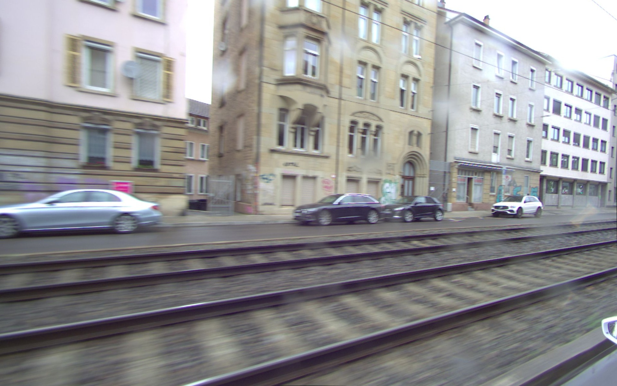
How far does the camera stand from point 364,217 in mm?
15738

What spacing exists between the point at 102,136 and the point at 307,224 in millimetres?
9531

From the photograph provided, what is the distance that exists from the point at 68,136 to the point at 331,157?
12.7 m

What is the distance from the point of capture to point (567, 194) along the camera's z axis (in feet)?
135

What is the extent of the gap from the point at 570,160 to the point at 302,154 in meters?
46.3

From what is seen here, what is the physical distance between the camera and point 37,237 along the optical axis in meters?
9.12

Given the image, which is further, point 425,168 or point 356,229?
point 425,168

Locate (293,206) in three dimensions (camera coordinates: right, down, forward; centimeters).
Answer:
(-79, 49, 1481)

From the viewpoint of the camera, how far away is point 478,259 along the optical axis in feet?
21.9

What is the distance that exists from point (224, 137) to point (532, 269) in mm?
19220

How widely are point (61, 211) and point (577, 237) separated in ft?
54.5

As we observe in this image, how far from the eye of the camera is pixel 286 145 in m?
17.7

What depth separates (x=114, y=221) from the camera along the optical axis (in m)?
10.1

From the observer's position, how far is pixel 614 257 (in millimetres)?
7816

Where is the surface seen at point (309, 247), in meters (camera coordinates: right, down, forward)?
(-0.03, 1.23, 7.72)

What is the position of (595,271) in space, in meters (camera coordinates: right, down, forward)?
(5.35, 1.37, 5.94)

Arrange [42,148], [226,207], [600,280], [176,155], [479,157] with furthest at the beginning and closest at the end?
[479,157]
[226,207]
[176,155]
[42,148]
[600,280]

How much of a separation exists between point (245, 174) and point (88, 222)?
8.94 metres

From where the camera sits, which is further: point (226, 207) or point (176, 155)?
point (226, 207)

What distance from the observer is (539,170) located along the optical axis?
36058 mm

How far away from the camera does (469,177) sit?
89.0ft

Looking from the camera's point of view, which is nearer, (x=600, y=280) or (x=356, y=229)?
(x=600, y=280)

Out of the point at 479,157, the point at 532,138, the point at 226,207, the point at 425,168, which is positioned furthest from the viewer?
the point at 532,138
